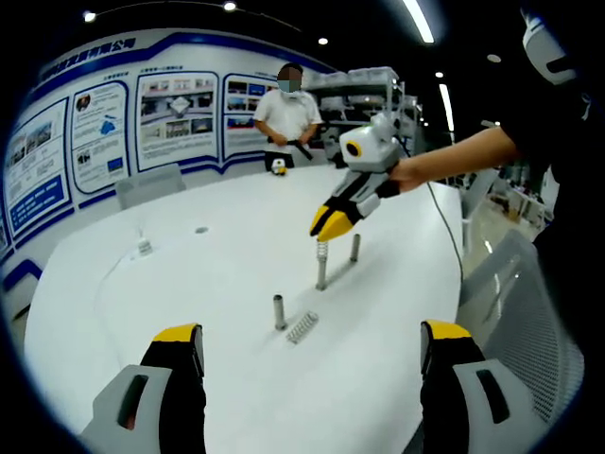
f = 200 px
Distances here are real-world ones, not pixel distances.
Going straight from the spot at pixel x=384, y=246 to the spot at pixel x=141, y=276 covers 55.2 cm.
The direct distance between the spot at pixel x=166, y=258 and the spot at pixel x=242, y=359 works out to 30.9 cm.
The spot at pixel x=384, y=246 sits 45.2 cm from the camera.
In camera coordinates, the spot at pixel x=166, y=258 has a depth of 36.8 cm.
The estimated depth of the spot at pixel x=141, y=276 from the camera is 30.1 cm.
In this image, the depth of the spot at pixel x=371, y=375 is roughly 18.0 cm.
